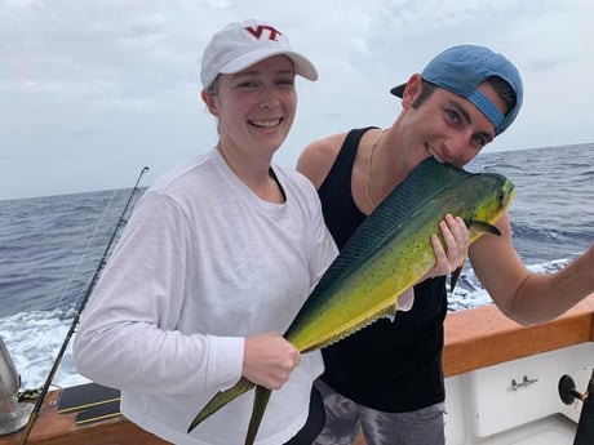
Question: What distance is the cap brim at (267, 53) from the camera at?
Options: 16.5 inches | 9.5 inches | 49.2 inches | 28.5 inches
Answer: 49.2 inches

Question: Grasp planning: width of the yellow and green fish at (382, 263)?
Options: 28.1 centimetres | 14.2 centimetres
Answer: 14.2 centimetres

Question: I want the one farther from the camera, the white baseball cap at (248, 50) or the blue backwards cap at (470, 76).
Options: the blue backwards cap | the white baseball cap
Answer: the blue backwards cap

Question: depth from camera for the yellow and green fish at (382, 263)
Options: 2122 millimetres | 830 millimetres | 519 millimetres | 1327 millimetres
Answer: 1327 millimetres

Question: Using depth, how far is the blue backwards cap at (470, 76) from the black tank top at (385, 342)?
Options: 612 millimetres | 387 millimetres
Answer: 612 millimetres

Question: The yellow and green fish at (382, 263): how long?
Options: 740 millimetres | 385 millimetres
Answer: 740 millimetres

